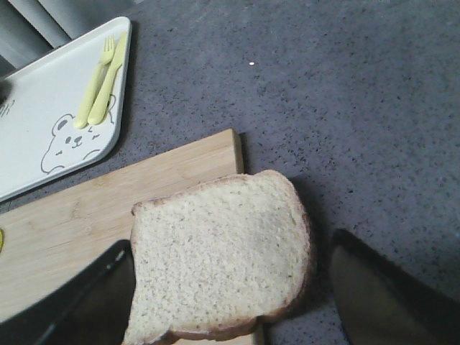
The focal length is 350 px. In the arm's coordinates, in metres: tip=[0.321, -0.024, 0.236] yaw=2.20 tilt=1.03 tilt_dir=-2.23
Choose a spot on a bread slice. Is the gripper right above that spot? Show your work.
Bread slice: pixel (223, 249)
Where the gripper would land: (332, 328)
Error right in the picture ≈ -0.056 m
Error up in the picture ≈ 0.047 m
Picture right, in the arm's axes = (cos(yaw), sin(yaw)) = (cos(2.20), sin(2.20)) = (-0.589, 0.808)
Picture up, in the arm's axes = (-sin(yaw), cos(yaw)) = (-0.808, -0.589)
Move = error right × picture right + error up × picture up = -0.056 × (-0.589, 0.808) + 0.047 × (-0.808, -0.589) = (-0.005, -0.073) m
Target = tip + move = (0.321, -0.024) + (-0.005, -0.073) = (0.316, -0.097) m
Length of the move = √((-0.005)² + (-0.073)²) = 0.073 m
Lined up (within 0.02 m)? 0.073 ≥ 0.02, so no
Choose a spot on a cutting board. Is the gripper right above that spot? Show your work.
Cutting board: pixel (56, 233)
Where the gripper would land: (332, 328)
Error right in the picture ≈ -0.243 m
Error up in the picture ≈ 0.103 m
Picture right, in the arm's axes = (cos(yaw), sin(yaw)) = (cos(2.20), sin(2.20)) = (-0.589, 0.808)
Picture up, in the arm's axes = (-sin(yaw), cos(yaw)) = (-0.808, -0.589)
Move = error right × picture right + error up × picture up = -0.243 × (-0.589, 0.808) + 0.103 × (-0.808, -0.589) = (0.060, -0.257) m
Target = tip + move = (0.321, -0.024) + (0.060, -0.257) = (0.381, -0.281) m
Length of the move = √(0.060² + (-0.257)²) = 0.264 m
Lined up (within 0.02 m)? 0.264 ≥ 0.02, so no
